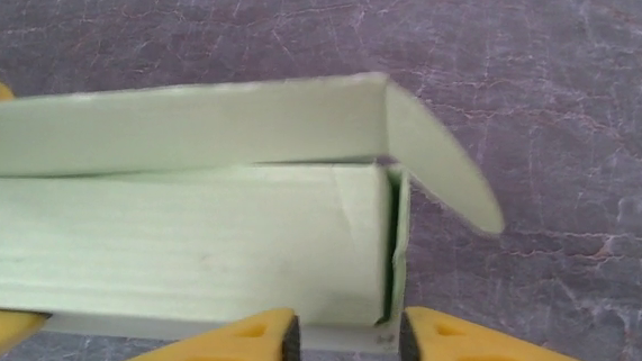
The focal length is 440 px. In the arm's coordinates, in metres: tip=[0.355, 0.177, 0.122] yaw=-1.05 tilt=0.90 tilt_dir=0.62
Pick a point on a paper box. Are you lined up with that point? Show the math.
Paper box: at (126, 171)
Where the gripper would land, going straight down: (353, 329)
Error right in the image ≈ -0.060 m
Error up in the image ≈ 0.039 m
Image right, in the arm's axes = (cos(yaw), sin(yaw)) = (cos(-1.05), sin(-1.05)) = (0.498, -0.867)
Image up, in the arm's axes = (-sin(yaw), cos(yaw)) = (0.867, 0.498)
Move = error right · image right + error up · image up = -0.060 · (0.498, -0.867) + 0.039 · (0.867, 0.498) = (0.004, 0.071) m
Goal = tip + move = (0.355, 0.177) + (0.004, 0.071) = (0.359, 0.248) m
Length of the move = √(0.004² + 0.071²) = 0.071 m
Lined up (within 0.02 m)? 0.071 ≥ 0.02, so no
